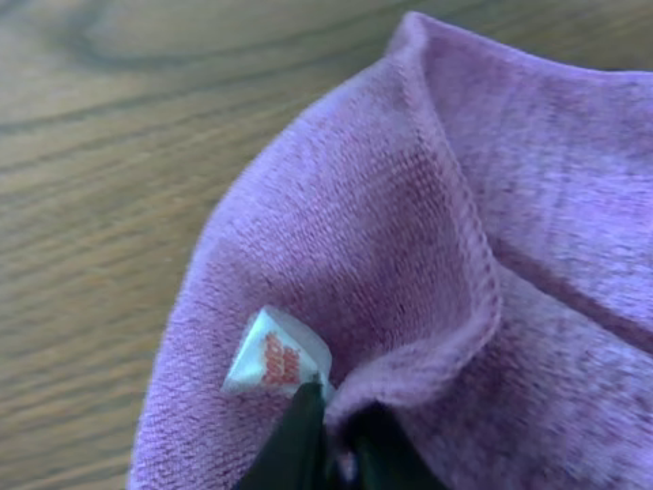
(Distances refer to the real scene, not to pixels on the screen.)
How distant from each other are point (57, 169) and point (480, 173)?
150mm

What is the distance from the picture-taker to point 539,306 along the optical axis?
124 mm

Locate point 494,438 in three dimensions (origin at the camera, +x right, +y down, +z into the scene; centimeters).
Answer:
(4.6, 5.3, 11.9)

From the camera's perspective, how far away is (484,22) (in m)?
0.16

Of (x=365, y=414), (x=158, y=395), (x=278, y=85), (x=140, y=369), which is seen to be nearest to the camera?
(x=365, y=414)

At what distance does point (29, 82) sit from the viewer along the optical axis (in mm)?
176

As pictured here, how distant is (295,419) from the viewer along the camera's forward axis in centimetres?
7.4

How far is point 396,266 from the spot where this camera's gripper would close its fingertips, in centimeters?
4.2

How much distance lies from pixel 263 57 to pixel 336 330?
0.11 meters

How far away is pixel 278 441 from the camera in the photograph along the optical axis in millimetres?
67

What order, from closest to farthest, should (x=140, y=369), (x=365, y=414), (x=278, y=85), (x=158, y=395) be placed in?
(x=365, y=414), (x=158, y=395), (x=140, y=369), (x=278, y=85)

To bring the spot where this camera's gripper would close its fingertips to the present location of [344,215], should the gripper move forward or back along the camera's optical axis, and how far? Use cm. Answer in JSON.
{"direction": "forward", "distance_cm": 2.4}

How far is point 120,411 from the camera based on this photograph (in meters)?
0.14

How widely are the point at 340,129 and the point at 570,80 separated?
0.258 feet

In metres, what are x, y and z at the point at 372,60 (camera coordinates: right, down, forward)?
(0.017, -0.067, 0.160)

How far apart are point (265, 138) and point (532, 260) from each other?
0.10 m

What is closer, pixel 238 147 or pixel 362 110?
pixel 362 110

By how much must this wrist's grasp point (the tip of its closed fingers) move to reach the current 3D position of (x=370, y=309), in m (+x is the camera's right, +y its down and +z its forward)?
(0.012, -0.017, 0.024)

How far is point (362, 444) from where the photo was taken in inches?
2.65

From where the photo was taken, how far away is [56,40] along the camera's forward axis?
0.18 metres

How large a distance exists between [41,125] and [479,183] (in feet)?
0.53

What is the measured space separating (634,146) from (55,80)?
0.21 meters

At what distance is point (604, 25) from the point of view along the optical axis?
0.504 feet

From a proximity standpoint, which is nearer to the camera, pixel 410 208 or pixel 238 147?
pixel 410 208

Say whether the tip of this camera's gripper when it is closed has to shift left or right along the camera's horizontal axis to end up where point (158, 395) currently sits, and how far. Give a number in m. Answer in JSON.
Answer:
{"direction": "left", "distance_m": 0.044}

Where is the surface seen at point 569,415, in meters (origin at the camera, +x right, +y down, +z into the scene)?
(0.065, 0.046, 0.117)

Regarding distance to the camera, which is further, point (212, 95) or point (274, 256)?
point (212, 95)
